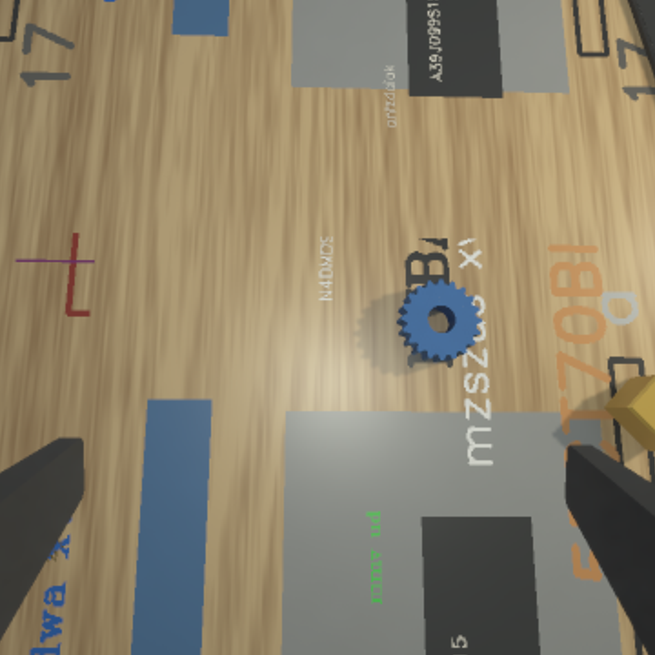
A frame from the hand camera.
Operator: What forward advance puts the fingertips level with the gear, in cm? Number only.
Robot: 24.8
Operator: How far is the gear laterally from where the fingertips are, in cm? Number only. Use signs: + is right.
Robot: 7.3
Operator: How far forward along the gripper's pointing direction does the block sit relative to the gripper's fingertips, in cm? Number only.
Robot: 22.0
